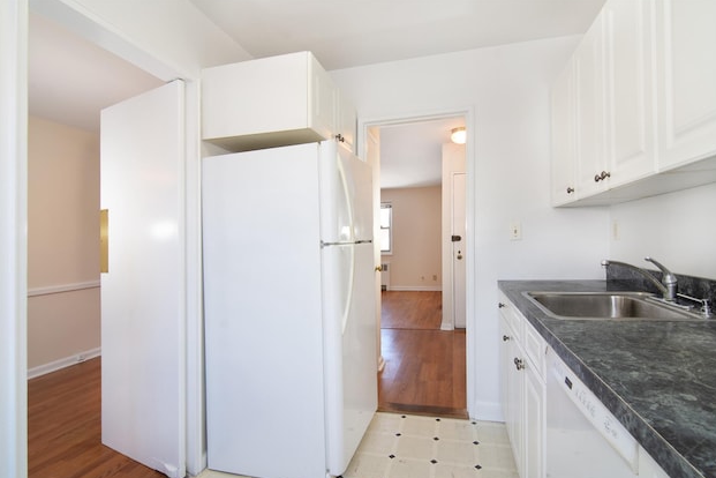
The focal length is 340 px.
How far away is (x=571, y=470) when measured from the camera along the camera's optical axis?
2.77ft

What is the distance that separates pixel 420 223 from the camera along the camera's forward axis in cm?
761

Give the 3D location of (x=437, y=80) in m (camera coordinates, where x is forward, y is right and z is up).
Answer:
(2.32, 0.55, 1.09)

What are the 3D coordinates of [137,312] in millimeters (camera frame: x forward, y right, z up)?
(1815, -1176, -391)

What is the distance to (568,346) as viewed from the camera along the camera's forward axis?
2.82 feet

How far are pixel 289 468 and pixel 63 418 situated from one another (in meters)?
1.84

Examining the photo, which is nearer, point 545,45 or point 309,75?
point 309,75

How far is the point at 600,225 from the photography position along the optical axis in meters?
2.06

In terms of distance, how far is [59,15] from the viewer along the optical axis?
4.11 feet

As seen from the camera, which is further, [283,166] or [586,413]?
[283,166]

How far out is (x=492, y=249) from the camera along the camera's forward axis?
2.21 metres

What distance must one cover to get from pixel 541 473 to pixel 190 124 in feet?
6.94

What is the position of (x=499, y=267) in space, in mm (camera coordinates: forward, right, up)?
(2195, 927, -185)

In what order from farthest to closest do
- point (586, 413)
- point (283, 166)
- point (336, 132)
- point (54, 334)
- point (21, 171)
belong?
1. point (54, 334)
2. point (336, 132)
3. point (283, 166)
4. point (21, 171)
5. point (586, 413)

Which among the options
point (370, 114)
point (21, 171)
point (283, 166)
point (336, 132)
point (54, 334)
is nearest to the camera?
point (21, 171)

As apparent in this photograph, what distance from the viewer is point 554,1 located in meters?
1.78

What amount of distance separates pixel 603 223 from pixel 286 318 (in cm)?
196

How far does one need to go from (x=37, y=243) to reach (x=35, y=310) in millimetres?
612

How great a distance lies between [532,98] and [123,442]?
3176 mm

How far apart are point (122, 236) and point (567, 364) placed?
211cm

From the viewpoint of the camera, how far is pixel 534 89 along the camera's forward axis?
2.15 metres

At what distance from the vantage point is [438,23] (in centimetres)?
196

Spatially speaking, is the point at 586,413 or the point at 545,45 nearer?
the point at 586,413
